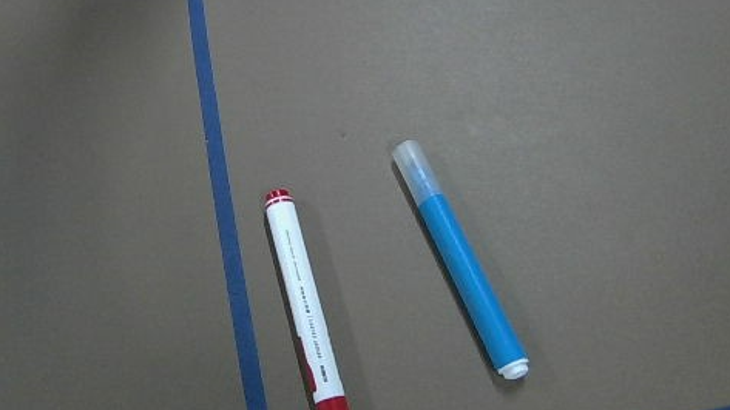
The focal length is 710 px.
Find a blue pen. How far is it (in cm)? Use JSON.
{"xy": [499, 338], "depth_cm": 34.7}
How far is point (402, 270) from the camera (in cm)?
37.9
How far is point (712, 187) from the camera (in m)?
0.378
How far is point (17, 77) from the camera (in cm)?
46.3
